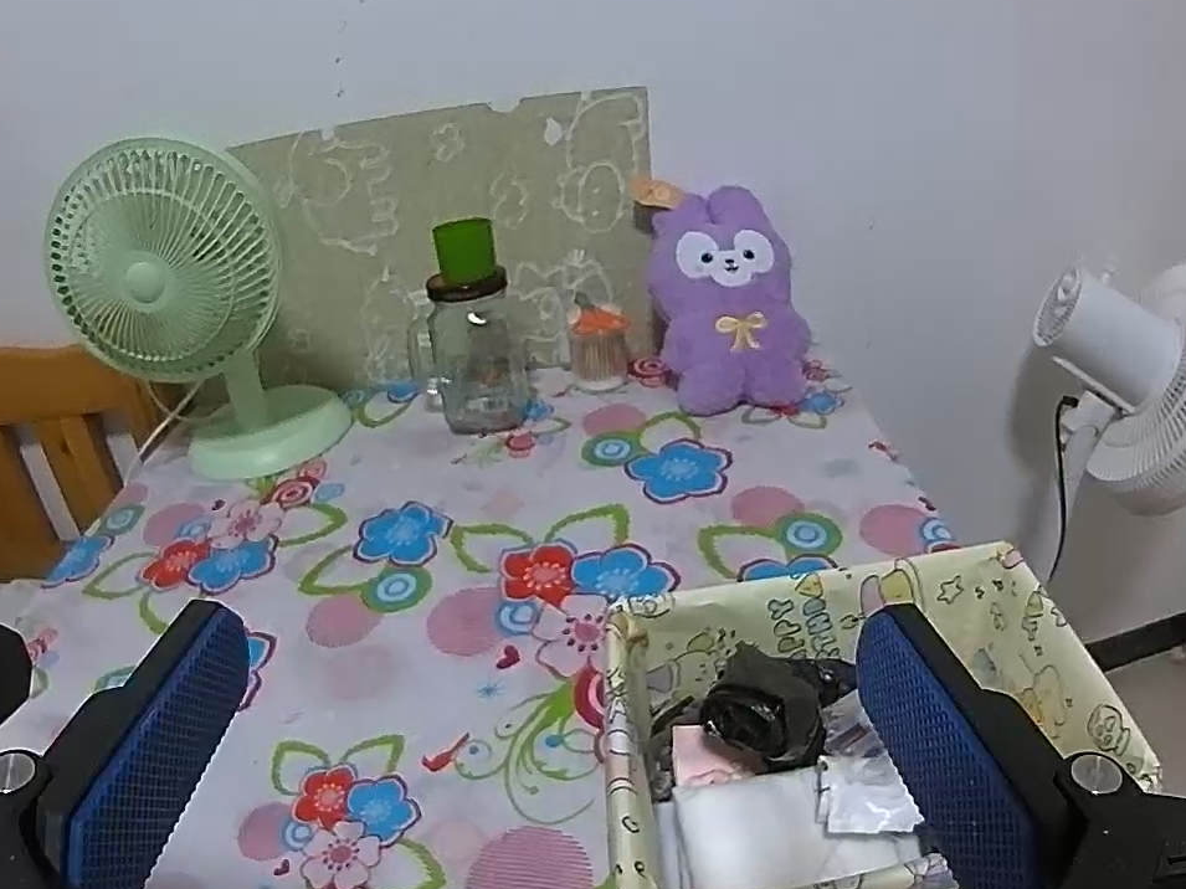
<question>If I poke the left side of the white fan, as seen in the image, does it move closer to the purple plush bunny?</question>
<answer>no</answer>
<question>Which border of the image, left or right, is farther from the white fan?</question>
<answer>left</answer>
